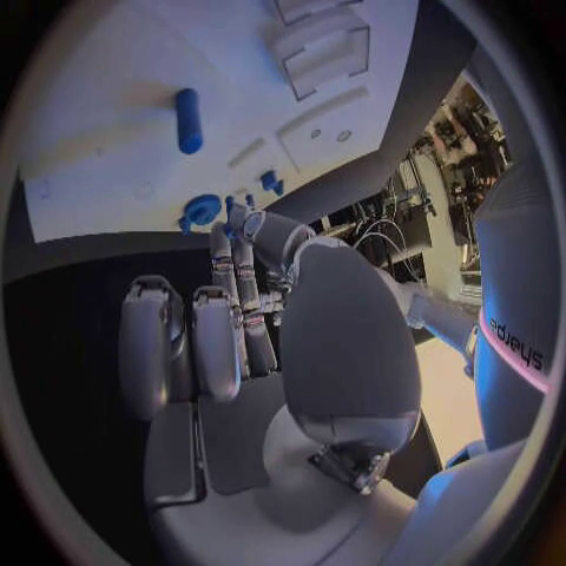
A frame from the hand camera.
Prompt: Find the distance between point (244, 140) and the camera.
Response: I'd estimate 14.5 centimetres.

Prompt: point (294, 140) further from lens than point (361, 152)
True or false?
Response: False.

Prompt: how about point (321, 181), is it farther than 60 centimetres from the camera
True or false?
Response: False.

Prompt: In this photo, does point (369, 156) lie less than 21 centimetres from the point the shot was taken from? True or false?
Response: False.

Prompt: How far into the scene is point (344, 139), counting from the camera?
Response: It's 18.6 centimetres away.

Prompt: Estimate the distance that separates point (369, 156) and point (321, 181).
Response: Close to 11.7 centimetres.

